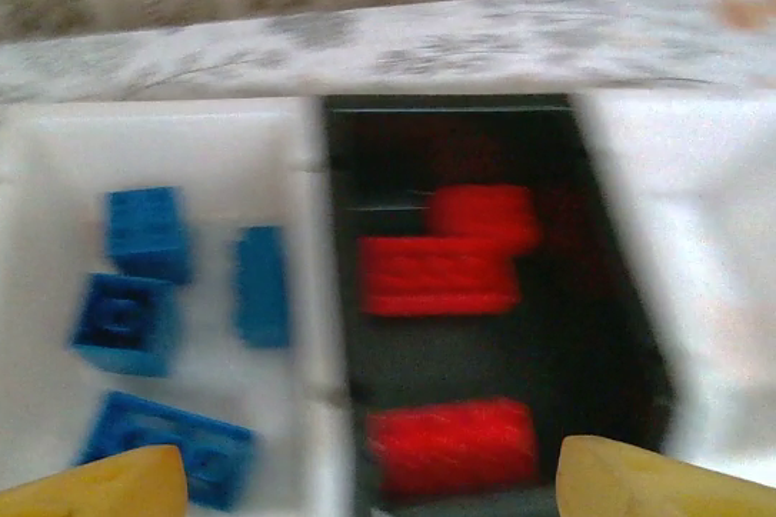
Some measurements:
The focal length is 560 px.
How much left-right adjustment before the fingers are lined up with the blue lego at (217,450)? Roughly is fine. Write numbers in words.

left six centimetres

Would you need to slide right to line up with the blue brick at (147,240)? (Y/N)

N

